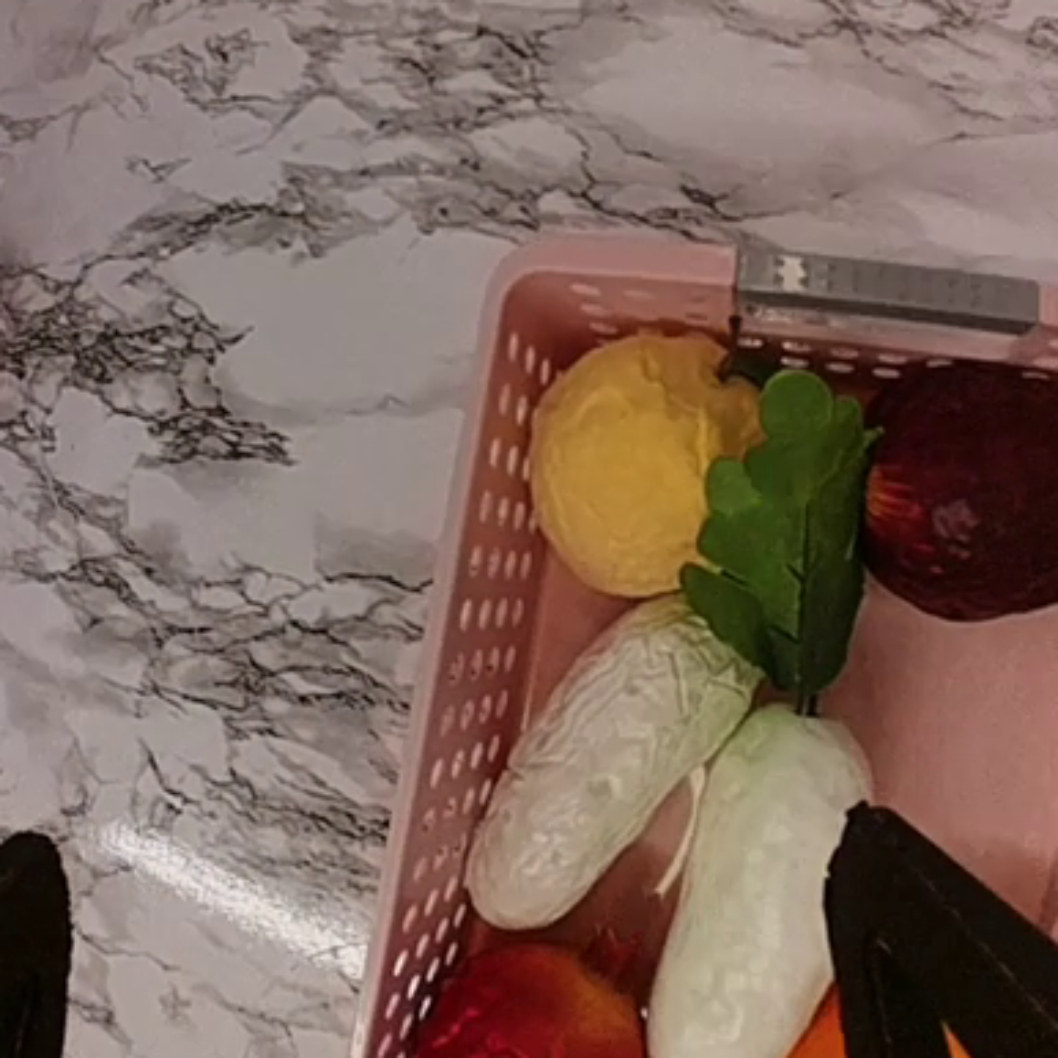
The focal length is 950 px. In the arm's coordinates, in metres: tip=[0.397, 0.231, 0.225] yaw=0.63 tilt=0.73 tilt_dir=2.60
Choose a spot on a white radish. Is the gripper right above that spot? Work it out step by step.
White radish: at (648, 705)
Spot straight below the gripper: (633, 716)
Gap right in the picture ~ 0.005 m
Gap up in the picture ~ 0.003 m
Picture right, in the arm's axes = (cos(yaw), sin(yaw)) = (cos(0.63), sin(0.63)) = (0.808, 0.589)
Picture up, in the arm's axes = (-sin(yaw), cos(yaw)) = (-0.589, 0.808)
Move = gap right * picture right + gap up * picture up = 0.005 * (0.808, 0.589) + 0.003 * (-0.589, 0.808) = (0.002, 0.005) m
New position = tip + move = (0.397, 0.231) + (0.002, 0.005) = (0.399, 0.236) m
Distance to move = sqrt(0.002**2 + 0.005**2) = 0.005 m
Lined up (within 0.02 m)? 0.005 < 0.02, so yes
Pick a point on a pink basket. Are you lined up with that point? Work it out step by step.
Pink basket: at (1042, 741)
Spot straight below the gripper: (633, 716)
Gap right in the picture ~ 0.130 m
Gap up in the picture ~ -0.023 m
Picture right, in the arm's axes = (cos(yaw), sin(yaw)) = (cos(0.63), sin(0.63)) = (0.808, 0.589)
Picture up, in the arm's axes = (-sin(yaw), cos(yaw)) = (-0.589, 0.808)
Move = gap right * picture right + gap up * picture up = 0.130 * (0.808, 0.589) + (-0.023) * (-0.589, 0.808) = (0.119, 0.058) m
New position = tip + move = (0.397, 0.231) + (0.119, 0.058) = (0.516, 0.289) m
Distance to move = sqrt(0.119**2 + 0.058**2) = 0.132 m
Lined up (within 0.02 m)? 0.132 >= 0.02, so no
